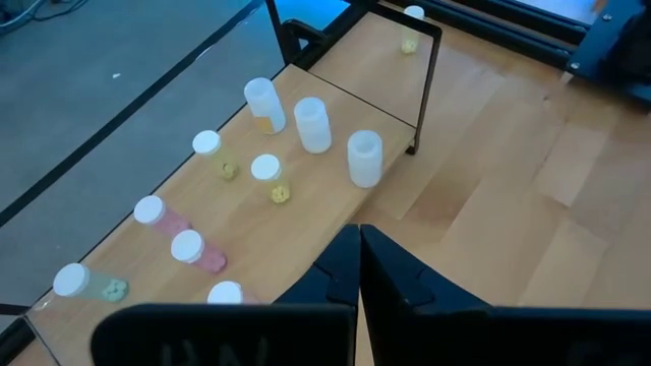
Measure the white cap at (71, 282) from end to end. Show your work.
Real size ≈ 2.7 cm
Edges: (71, 263), (71, 296)
Apparent size = 296 - 263 = 33 px
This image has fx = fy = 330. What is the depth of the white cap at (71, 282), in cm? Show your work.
Distance = focal length * real size / apparent size = 330 * 2.7 / 33 = 27.0 cm
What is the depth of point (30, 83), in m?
1.854
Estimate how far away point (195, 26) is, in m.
1.925
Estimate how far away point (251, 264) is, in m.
0.325
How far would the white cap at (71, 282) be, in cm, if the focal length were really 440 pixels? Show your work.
Distance = focal length * real size / apparent size = 440 * 2.7 / 33 = 36.0 cm
